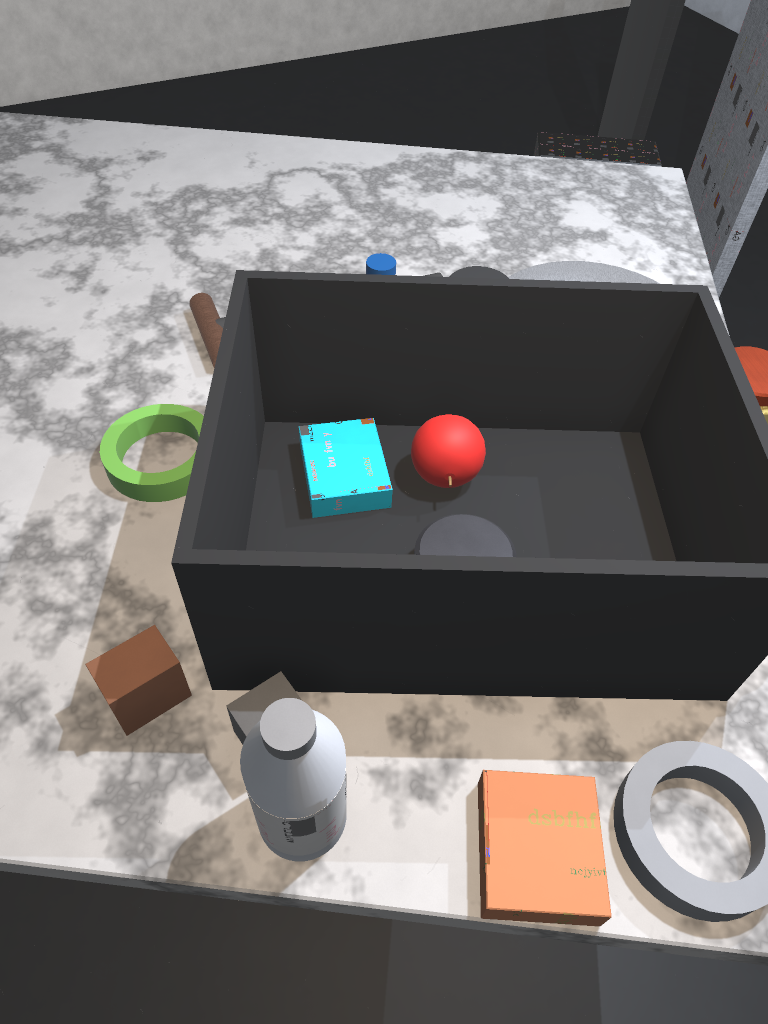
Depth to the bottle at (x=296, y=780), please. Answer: 421 millimetres.
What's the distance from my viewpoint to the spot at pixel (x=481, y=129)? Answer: 2947 millimetres.
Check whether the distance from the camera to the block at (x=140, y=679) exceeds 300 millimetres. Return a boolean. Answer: True
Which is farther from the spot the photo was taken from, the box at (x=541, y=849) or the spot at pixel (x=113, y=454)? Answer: The spot at pixel (x=113, y=454).
